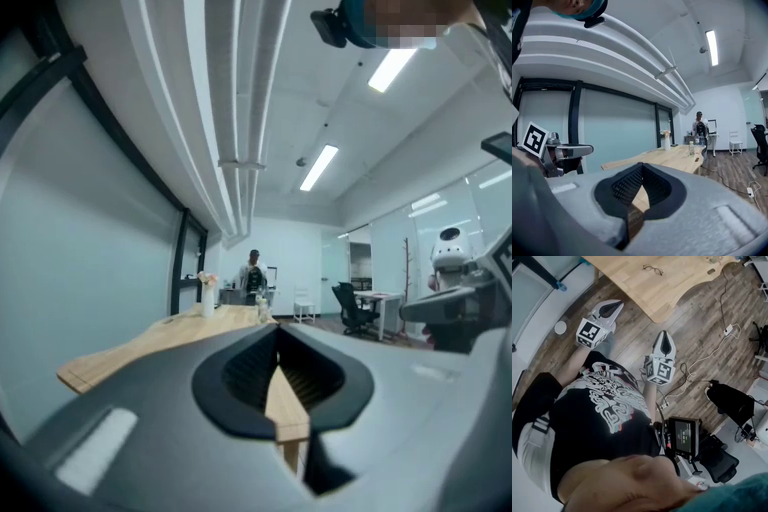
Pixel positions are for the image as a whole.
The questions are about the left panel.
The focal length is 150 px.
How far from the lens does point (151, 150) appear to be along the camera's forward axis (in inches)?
31.06

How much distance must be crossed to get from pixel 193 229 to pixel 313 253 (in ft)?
10.434

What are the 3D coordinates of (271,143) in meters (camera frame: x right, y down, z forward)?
(0.258, -2.244, 2.564)

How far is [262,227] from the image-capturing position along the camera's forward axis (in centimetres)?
412.0

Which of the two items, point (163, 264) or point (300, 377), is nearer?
point (300, 377)

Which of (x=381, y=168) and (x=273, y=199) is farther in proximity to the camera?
(x=273, y=199)

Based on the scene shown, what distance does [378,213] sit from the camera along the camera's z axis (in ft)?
9.060

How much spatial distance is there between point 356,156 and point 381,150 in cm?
58.6

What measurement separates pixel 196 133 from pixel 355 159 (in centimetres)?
344.7

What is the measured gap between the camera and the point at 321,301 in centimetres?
383.5

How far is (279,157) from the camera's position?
2.937m

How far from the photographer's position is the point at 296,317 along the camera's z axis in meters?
3.688

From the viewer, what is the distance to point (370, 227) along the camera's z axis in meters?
3.091

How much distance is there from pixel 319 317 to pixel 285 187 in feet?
12.500

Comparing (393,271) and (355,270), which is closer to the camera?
(393,271)

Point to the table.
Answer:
[143, 344]

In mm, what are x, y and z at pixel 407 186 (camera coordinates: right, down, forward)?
(2903, -1368, 1903)

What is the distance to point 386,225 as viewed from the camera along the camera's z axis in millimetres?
2563
